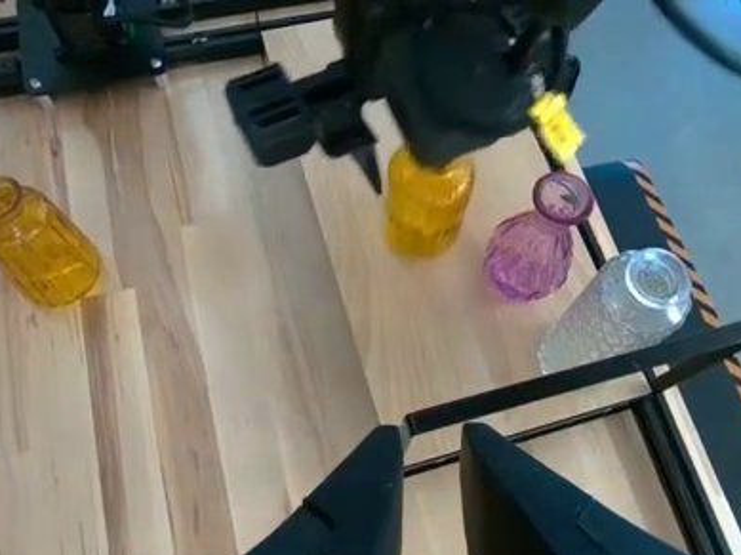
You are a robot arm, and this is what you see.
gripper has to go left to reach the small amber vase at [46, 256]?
yes
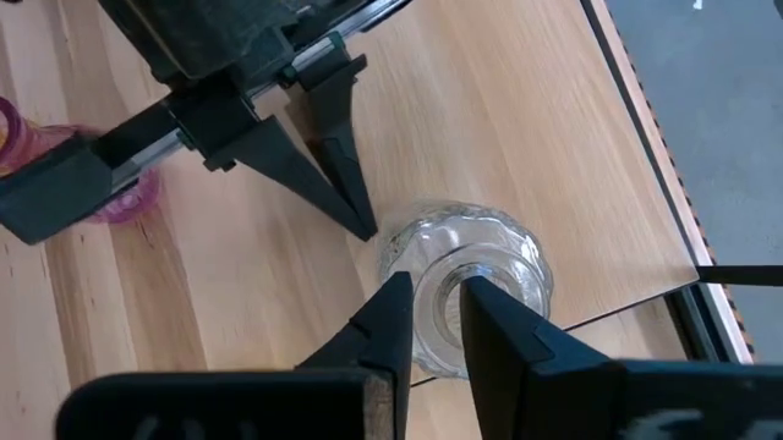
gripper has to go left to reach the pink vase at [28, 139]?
yes
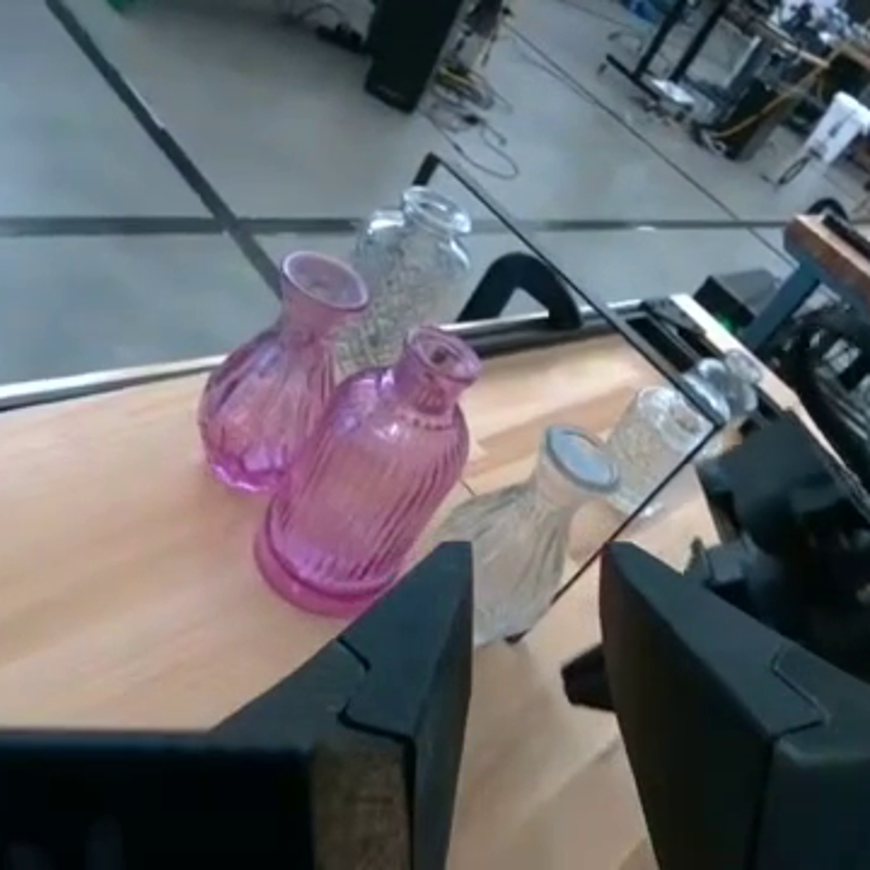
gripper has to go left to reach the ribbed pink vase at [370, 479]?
yes
